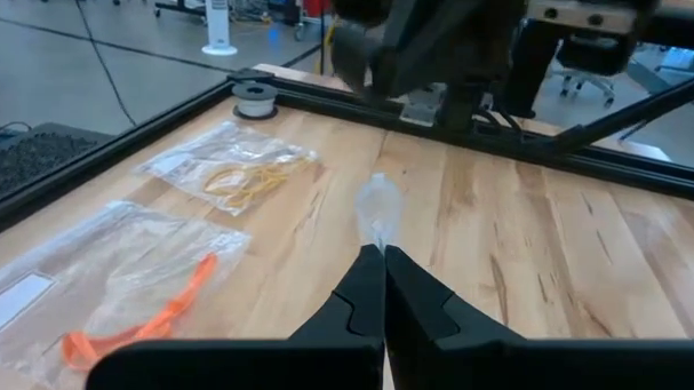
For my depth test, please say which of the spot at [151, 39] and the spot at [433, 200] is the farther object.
The spot at [151, 39] is more distant.
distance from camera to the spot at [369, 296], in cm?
Roughly 7.2 cm.
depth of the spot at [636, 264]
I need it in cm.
Depth: 37.9 cm.
